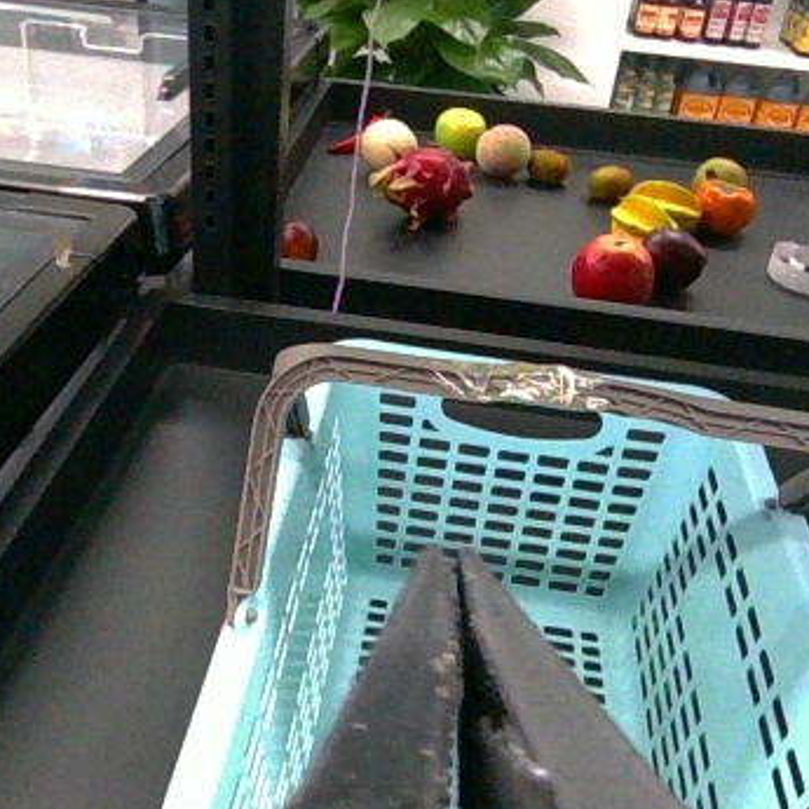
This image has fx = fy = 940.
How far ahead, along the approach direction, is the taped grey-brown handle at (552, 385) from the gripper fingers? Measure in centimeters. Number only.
26.3
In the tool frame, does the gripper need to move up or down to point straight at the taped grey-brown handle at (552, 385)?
down
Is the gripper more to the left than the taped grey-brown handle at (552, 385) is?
yes
